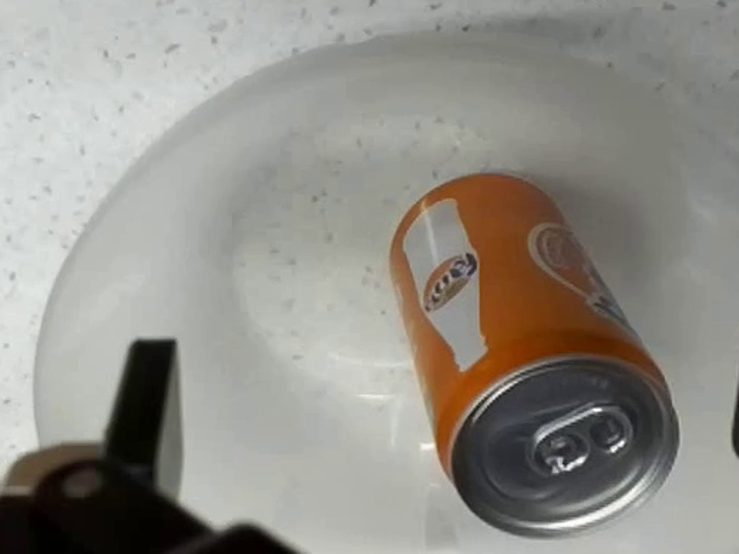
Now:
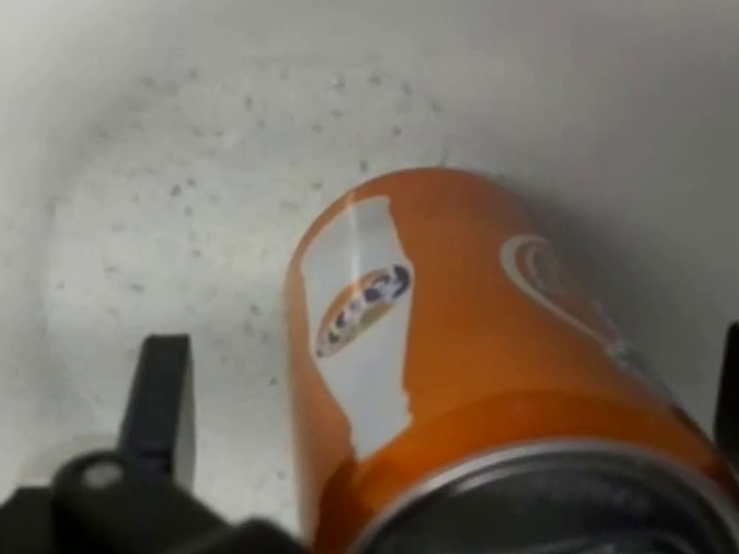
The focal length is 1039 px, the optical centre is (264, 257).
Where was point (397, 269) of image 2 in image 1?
[468, 256]
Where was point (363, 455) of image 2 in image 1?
[462, 370]
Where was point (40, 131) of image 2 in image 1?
[228, 173]
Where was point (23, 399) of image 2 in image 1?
[221, 337]
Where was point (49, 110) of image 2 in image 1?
[233, 159]
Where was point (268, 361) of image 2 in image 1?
[379, 299]
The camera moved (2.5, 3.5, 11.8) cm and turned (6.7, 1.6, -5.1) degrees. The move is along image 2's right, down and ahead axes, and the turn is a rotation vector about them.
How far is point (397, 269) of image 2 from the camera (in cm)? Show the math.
In image 1: (468, 256)
Lens distortion: small
With the camera's turn undone = (468, 256) rotated by (-6.7, -1.6, 5.1) degrees = (433, 395)
Disparity in y = 395 - 269 = 126 px
Pixels from centre = 395 - 257 = 138 px
Depth = (focal length * move down - pixels from centre * move ahead) / disparity = (1039 * 3.5 - 138 * 11.8) / 126 = (3636.5 - 1628.4) / 126 = 2008.1 / 126 = 15.9 cm
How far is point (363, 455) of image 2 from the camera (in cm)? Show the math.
In image 1: (462, 370)
Lens distortion: small
With the camera's turn undone = (462, 370) rotated by (-6.7, -1.6, 5.1) degrees = (419, 510)
Disparity in x = 419 - 363 = 56 px
Pixels from centre = 419 - 264 = 155 px
Depth = (focal length * move right - pixels from centre * move ahead) / disparity = (1039 * 2.5 - 155 * 11.8) / 56 = (2597.5 - 1829) / 56 = 768.5 / 56 = 13.7 cm
